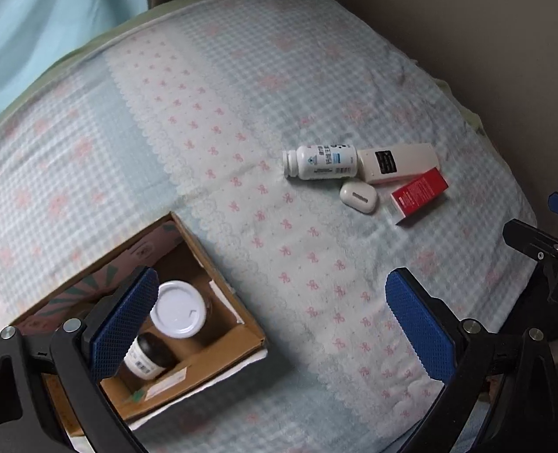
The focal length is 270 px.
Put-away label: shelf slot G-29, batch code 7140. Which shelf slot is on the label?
Slot G-29
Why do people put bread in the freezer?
To keep it from going stale or mouldy
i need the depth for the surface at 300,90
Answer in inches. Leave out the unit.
16.8
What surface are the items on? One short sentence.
They are on a patterned fabric cover with checks and small pink motifs.
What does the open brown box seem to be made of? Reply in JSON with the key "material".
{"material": "cardboard"}
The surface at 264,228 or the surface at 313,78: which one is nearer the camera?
surface at 264,228
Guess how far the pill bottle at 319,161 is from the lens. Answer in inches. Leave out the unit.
14.1
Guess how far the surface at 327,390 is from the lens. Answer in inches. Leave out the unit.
12.5
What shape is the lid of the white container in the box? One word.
Round
